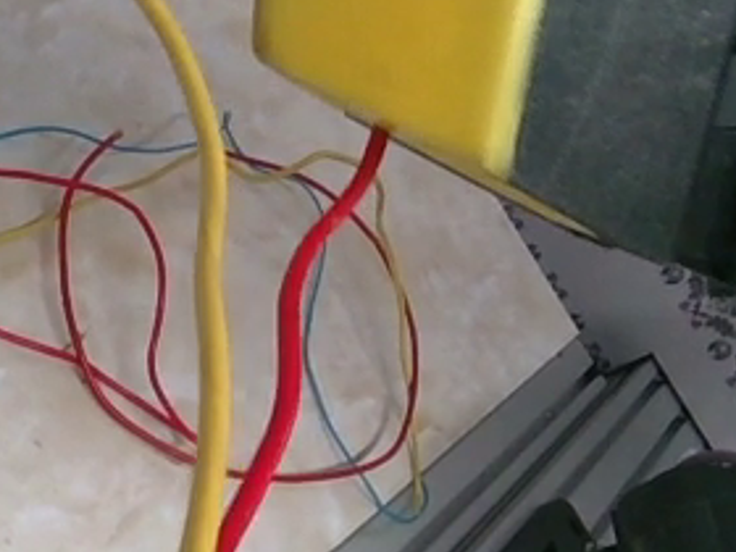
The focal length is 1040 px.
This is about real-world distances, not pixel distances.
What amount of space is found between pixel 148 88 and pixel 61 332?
0.516ft

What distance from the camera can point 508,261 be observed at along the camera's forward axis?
0.687 meters

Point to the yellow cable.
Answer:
(206,295)

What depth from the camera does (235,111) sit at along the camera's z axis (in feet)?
1.771

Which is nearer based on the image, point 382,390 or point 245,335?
point 245,335

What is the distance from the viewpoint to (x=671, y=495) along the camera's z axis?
0.440 m

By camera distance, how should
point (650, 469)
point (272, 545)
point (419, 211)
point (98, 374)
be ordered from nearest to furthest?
point (98, 374), point (272, 545), point (419, 211), point (650, 469)

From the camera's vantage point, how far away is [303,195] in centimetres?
55.1

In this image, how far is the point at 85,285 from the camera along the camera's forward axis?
1.340 feet

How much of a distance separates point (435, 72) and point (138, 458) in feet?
0.929

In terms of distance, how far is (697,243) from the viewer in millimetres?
162

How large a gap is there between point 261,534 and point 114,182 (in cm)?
16.5

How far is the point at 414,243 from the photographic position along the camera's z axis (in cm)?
61.2

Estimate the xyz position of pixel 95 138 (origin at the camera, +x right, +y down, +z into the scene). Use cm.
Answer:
(-12.2, -6.2, 45.4)

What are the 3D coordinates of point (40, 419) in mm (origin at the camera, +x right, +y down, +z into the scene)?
(-119, 52, 363)

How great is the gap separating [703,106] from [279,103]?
1.444 ft

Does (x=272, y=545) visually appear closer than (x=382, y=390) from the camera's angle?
Yes

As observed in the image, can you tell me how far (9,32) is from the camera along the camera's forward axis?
44.2 centimetres
